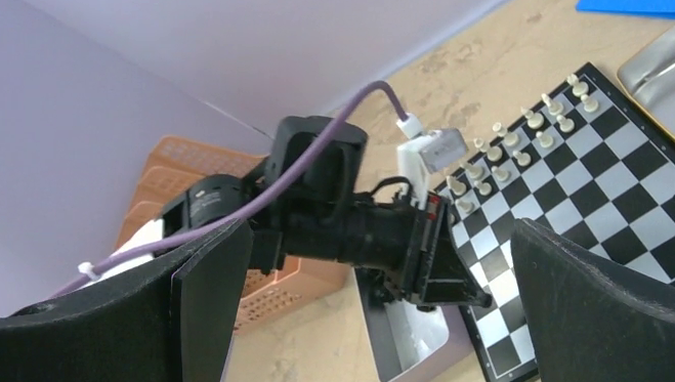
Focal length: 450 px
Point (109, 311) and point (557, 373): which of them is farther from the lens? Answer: point (557, 373)
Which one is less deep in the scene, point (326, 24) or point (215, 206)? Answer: point (215, 206)
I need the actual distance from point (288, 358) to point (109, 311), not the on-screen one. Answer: approximately 73.5 cm
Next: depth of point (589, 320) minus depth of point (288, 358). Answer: approximately -67.6 cm
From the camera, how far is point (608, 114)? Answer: approximately 45.1 cm
